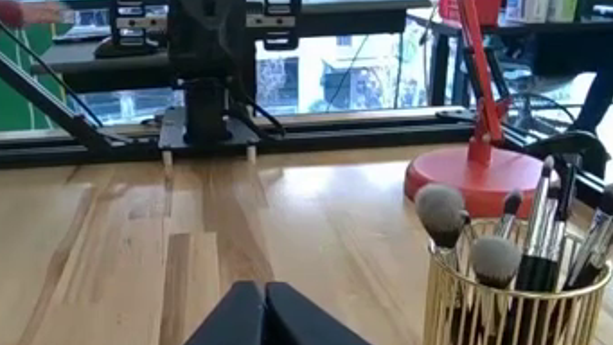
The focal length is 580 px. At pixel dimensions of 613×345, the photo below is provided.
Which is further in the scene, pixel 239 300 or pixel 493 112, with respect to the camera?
pixel 493 112

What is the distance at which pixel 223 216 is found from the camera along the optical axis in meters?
0.576

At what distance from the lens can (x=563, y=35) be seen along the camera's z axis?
9.359ft

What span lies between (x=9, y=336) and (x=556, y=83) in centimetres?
304.4

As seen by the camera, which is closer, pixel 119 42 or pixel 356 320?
pixel 356 320

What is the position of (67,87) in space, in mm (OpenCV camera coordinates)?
(-450, -162, 1053)

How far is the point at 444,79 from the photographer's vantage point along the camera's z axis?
2.882 meters

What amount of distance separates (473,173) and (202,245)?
28.2 cm

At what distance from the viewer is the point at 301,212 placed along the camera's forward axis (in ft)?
1.919

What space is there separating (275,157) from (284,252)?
0.260 m

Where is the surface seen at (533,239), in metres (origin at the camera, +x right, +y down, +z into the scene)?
(0.113, 0.035, 0.315)

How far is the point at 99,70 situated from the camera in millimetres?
1053

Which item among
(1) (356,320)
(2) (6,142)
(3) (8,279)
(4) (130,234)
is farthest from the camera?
(2) (6,142)

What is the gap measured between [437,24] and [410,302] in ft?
7.754

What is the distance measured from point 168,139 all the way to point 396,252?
1.168ft

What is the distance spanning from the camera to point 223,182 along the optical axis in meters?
0.663

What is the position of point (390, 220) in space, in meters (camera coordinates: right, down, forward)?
(0.078, 0.046, 0.574)

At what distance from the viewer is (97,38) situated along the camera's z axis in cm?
124.9

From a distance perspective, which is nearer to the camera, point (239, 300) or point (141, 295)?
point (239, 300)

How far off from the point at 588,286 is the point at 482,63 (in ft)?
1.324

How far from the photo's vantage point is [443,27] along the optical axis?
2618mm

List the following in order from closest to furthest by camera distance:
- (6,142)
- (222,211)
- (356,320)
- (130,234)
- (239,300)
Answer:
(239,300) → (356,320) → (130,234) → (222,211) → (6,142)

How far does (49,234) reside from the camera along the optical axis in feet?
1.729
